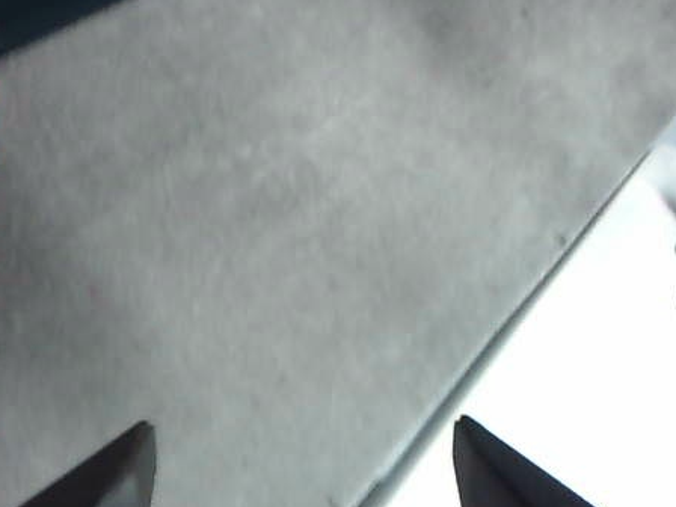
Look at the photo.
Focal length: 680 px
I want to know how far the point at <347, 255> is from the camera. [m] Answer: 0.351 meters
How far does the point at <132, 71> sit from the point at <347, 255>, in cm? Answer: 13.8 centimeters
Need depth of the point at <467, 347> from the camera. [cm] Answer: 36.7 centimeters
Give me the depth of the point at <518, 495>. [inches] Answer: 3.6 inches
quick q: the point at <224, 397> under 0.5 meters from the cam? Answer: Yes
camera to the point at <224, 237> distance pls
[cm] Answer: 32.2 centimeters
